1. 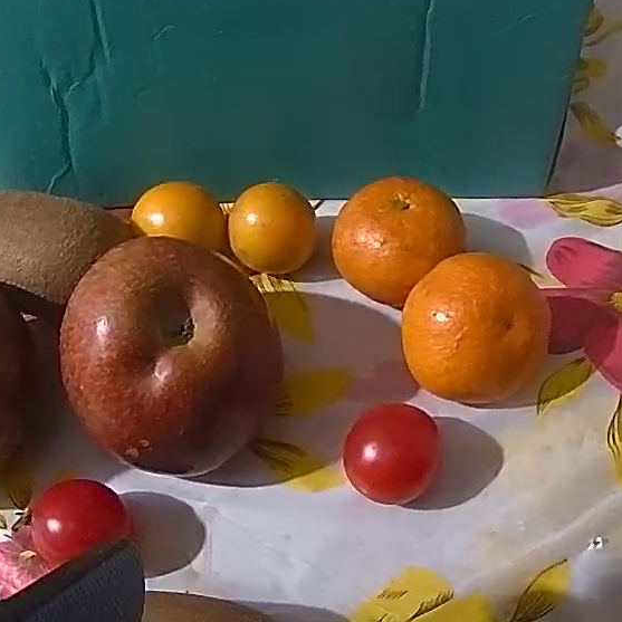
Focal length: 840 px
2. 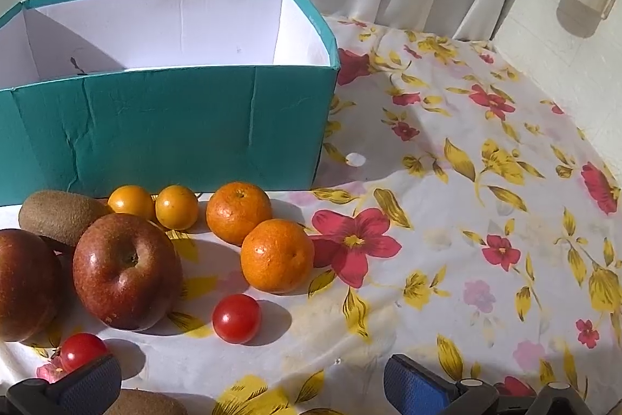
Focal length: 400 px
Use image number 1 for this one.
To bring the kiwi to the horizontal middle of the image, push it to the right.
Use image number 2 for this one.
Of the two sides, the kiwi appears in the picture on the left.
